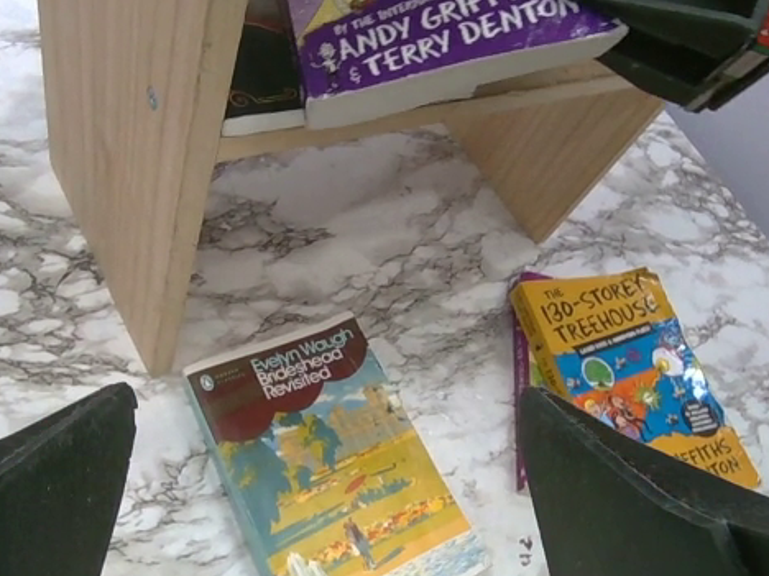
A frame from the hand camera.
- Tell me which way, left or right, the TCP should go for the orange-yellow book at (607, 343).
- Right
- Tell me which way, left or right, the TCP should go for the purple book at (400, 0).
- Right
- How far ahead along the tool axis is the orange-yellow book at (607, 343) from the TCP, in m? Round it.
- 0.24 m
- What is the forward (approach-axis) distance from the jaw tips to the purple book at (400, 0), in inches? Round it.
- 7 in
